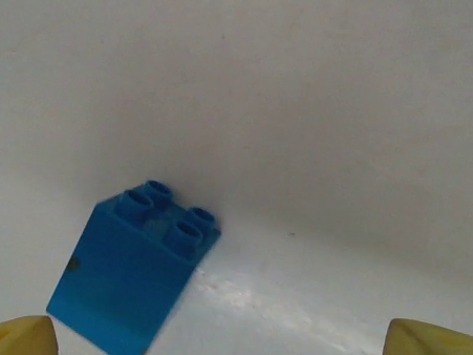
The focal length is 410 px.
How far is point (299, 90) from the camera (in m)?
0.121
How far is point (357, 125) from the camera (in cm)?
11.9
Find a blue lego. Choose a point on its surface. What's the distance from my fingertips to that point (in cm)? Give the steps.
Where the fingertips would meet: pixel (221, 338), depth ~ 9.4 cm
Blue lego: pixel (141, 248), depth ~ 10.8 cm
Forward = object depth - fingertip depth = 10.8 - 9.4 = 1.4 cm
Right of the fingertips ~ -2.1 cm
Down from the fingertips ~ -1.9 cm
Straight-line distance = sqrt(forward**2 + right**2 + down**2) = sqrt(1.4**2 + (-2.1)**2 + (-1.9)**2) = 3.2 cm
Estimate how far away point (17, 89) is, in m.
0.143
